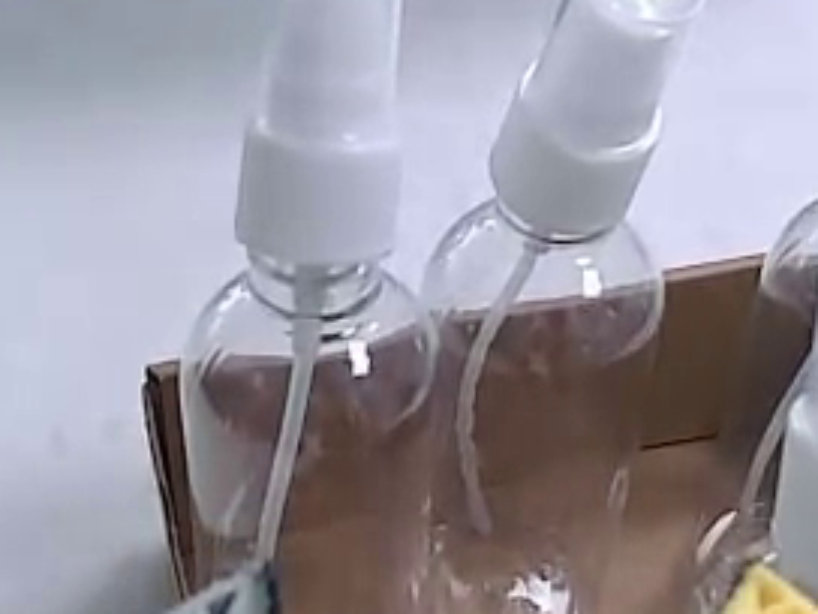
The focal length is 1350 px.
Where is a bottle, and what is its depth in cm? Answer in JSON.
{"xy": [308, 359], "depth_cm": 20.3}
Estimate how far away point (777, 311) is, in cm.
25.4
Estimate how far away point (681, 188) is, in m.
0.413
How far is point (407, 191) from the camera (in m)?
0.408
